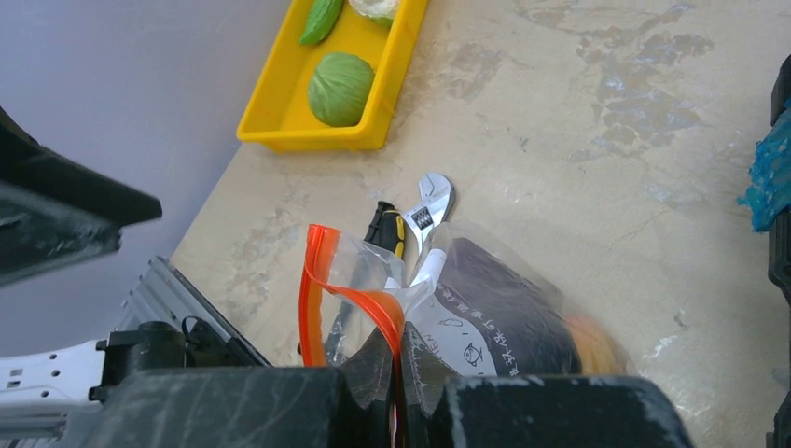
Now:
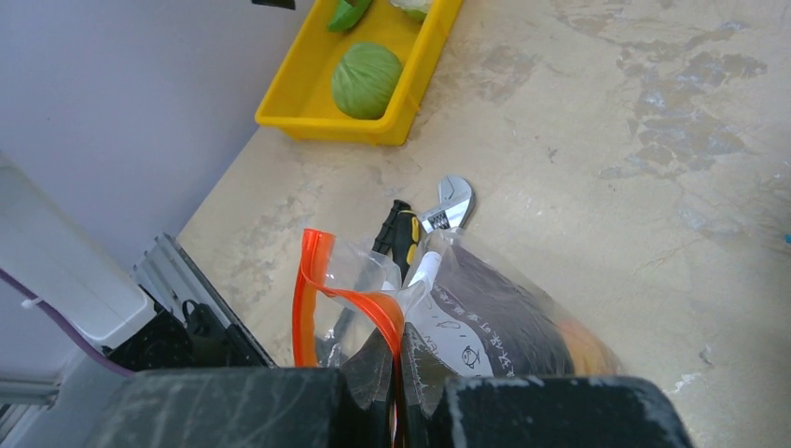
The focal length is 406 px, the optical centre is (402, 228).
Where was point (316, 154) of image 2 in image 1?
[299, 165]
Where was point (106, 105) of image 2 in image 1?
[89, 136]
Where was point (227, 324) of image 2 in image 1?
[227, 338]
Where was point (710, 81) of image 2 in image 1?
[664, 62]
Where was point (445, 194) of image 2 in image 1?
[426, 191]
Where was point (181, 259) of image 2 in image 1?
[176, 280]
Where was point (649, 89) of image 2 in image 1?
[609, 73]
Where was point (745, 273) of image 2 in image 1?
[710, 237]
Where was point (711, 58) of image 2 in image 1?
[663, 39]
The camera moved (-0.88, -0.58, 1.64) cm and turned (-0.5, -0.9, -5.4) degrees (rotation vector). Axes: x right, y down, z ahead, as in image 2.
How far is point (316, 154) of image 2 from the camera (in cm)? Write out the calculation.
In image 1: (299, 165)
Lens distortion: small
Corrected for the turn = (299, 165) rotated by (0.5, 0.9, 5.4) degrees = (312, 153)
Shift in x = 312 − 316 = -4 px, too small to triangulate
Depth by eye ≈ 59.6 cm
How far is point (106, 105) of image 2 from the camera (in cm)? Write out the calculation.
In image 1: (89, 136)
Lens distortion: small
Corrected for the turn = (89, 136) rotated by (0.5, 0.9, 5.4) degrees = (108, 105)
Shift in x = 108 − 106 = 2 px, too small to triangulate
Depth by eye ≈ 55.1 cm
